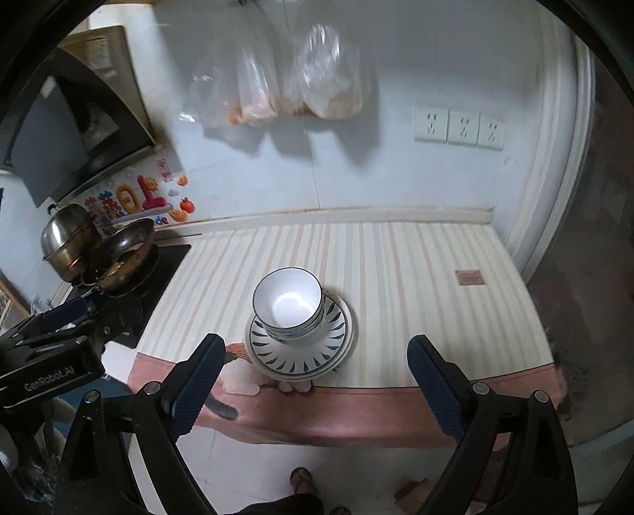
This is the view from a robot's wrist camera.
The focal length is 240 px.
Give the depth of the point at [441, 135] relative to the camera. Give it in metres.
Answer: around 0.509 metres
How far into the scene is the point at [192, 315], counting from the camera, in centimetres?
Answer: around 57.6 centimetres
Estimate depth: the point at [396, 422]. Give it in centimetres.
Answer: around 35.0 centimetres
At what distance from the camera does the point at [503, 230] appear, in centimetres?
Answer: around 66.6 centimetres
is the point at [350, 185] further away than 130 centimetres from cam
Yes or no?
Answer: no
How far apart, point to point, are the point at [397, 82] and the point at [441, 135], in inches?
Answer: around 7.2 inches
